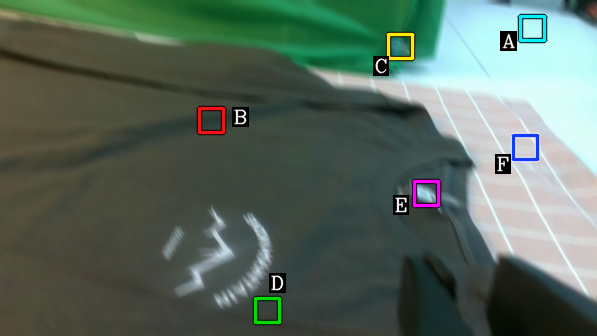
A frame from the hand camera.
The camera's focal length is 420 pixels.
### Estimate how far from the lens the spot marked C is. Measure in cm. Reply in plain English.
Relative to the camera, the spot marked C sits at a depth of 66 cm.

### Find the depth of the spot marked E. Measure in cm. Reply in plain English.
The camera's distance to the spot marked E comes out to 41 cm.

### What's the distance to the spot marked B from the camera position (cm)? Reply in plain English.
From the viewpoint of this photo, the spot marked B is 46 cm away.

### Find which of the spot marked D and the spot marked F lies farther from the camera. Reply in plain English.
Given the spot marked D and the spot marked F, the farther one from the lens is the spot marked F.

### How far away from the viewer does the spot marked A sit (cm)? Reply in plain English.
The spot marked A is at a depth of 102 cm.

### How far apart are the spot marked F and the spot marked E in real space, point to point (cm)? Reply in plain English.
The distance separating the spot marked F and the spot marked E is roughly 20 cm.

